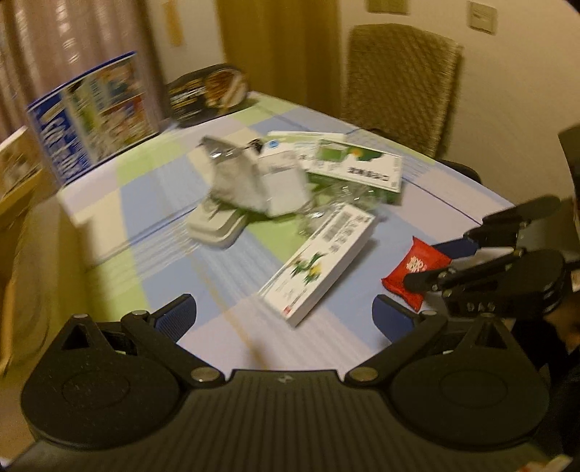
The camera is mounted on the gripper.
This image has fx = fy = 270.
**How far is the spot at (479, 64) from where the picture was taken?
(A) 52 centimetres (B) 104 centimetres**
A

**For this image, determine the depth of the spot at (157, 196).
(A) 41 centimetres (B) 86 centimetres**
A

**Between the spot at (170, 430) and the spot at (369, 245), which is nearer the lens?
(A) the spot at (369, 245) (B) the spot at (170, 430)**
B

**Say how far the spot at (157, 196) is from the spot at (139, 266).
(A) 22 centimetres (B) 15 centimetres**
B

**Find the distance between the spot at (59, 279) and the spot at (170, 430).
(A) 55 centimetres (B) 27 centimetres**
B

**Which of these is closer to the viewer: the spot at (59, 279) or the spot at (139, 266)?
(A) the spot at (139, 266) (B) the spot at (59, 279)**
B

